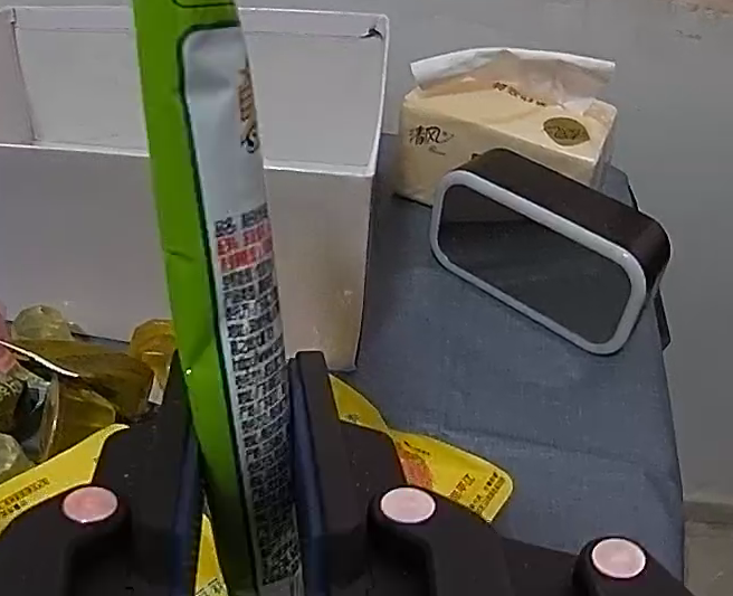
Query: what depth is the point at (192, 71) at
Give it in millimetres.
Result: approximately 80mm
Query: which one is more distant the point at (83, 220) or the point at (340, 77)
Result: the point at (340, 77)
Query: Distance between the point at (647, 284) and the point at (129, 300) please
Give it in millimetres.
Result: approximately 271mm
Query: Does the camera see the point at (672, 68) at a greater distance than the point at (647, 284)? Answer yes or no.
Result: yes
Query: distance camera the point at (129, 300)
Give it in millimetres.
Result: approximately 344mm
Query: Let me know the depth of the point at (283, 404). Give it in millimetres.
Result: approximately 103mm
